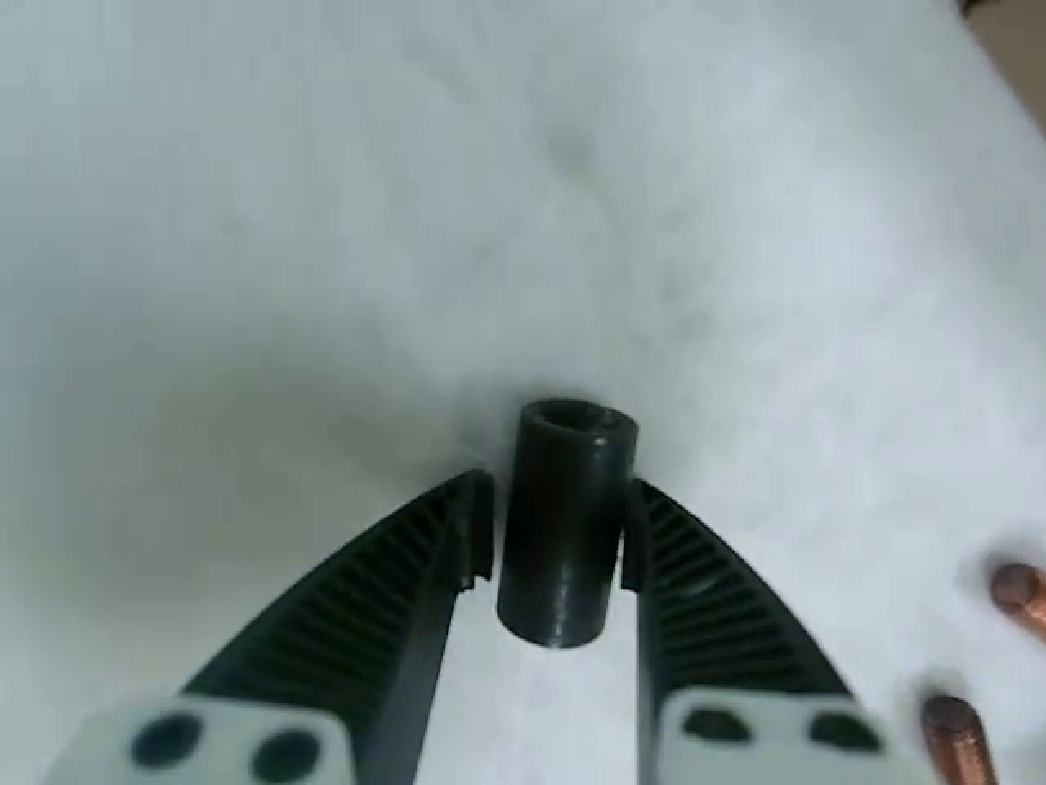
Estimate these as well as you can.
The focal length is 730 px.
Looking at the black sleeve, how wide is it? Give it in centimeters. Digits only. 1.9
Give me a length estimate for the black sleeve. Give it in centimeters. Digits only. 4.1
